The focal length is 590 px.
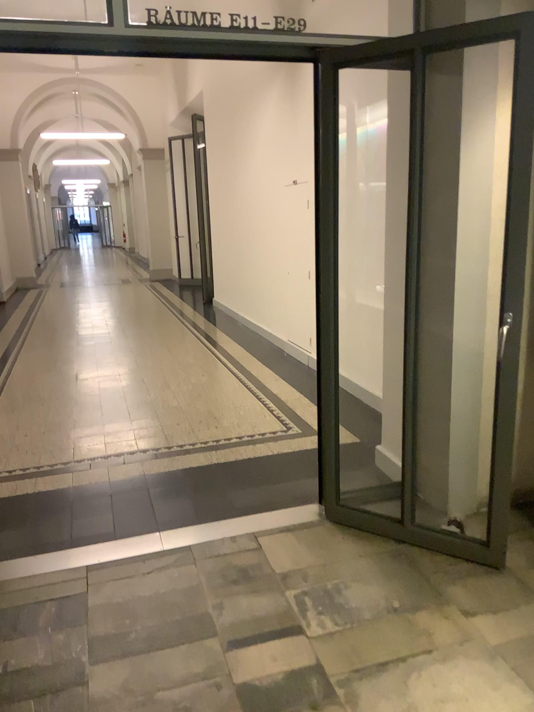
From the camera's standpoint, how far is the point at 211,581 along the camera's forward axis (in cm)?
244

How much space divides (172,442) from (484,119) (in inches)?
105

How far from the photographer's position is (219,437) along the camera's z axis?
4043 millimetres

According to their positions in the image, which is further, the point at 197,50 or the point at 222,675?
the point at 197,50

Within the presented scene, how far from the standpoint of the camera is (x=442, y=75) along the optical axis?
243 cm

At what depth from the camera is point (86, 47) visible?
2262mm

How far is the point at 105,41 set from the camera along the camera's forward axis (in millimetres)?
2238

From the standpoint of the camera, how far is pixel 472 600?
2.26 meters

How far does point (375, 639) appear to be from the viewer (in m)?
2.08

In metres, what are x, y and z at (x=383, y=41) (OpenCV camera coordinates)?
(0.45, -1.17, 2.26)

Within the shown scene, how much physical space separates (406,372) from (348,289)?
2145 mm

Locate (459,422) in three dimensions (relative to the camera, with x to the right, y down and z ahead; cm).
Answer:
(90, 35, 274)

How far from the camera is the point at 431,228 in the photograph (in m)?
2.58

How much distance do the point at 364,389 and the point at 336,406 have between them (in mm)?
1670

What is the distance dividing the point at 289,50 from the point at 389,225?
2.79 ft

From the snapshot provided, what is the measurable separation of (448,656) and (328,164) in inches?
76.5

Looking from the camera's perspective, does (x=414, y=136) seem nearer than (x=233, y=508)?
Yes

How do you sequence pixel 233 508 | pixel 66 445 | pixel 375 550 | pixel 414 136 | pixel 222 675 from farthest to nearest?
pixel 66 445
pixel 233 508
pixel 375 550
pixel 414 136
pixel 222 675

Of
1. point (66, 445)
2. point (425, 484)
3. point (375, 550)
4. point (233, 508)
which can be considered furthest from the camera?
point (66, 445)

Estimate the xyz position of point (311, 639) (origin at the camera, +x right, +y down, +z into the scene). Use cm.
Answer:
(16, 103, 209)

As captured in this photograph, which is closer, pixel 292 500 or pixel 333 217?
pixel 333 217

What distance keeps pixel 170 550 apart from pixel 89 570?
35 centimetres

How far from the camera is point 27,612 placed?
2285 mm
